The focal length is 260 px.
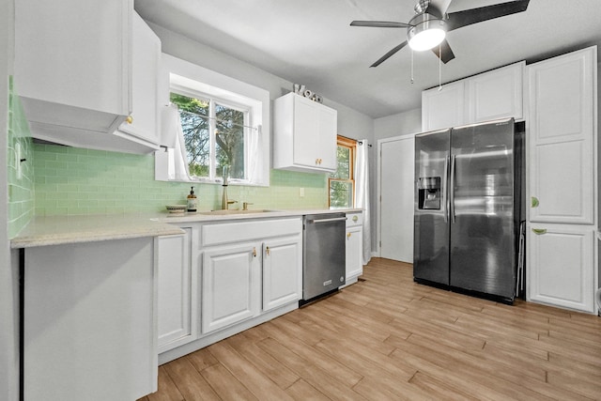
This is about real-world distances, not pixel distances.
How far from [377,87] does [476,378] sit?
3.25 meters

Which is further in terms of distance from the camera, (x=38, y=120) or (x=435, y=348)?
(x=435, y=348)

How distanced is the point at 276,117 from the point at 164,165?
1.39 metres

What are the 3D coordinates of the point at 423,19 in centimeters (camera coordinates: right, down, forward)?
(83, -123, 175)

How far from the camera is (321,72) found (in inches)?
120

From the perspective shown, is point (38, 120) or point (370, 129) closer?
point (38, 120)

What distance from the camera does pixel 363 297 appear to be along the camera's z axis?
9.30ft

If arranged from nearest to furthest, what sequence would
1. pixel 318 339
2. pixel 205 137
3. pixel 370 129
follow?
pixel 318 339 → pixel 205 137 → pixel 370 129

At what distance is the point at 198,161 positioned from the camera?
2.51 meters

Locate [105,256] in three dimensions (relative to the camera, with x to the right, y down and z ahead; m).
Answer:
(-0.74, 0.21, 0.98)

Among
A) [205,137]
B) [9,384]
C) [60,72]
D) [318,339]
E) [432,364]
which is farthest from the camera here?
[205,137]

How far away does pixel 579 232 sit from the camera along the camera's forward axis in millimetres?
2465

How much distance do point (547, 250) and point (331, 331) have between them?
240 centimetres

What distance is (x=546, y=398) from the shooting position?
4.54 feet

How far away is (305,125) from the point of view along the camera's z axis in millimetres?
3023

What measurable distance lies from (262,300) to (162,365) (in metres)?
0.80

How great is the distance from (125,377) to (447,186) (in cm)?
323

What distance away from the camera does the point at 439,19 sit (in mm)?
1724

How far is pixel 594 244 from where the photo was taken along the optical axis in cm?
240

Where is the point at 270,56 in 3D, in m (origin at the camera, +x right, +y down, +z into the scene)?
(-0.31, -1.49, 2.68)

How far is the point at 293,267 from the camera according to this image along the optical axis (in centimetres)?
245

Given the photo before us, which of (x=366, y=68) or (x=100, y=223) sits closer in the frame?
(x=100, y=223)

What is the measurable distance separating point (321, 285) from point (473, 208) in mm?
1861
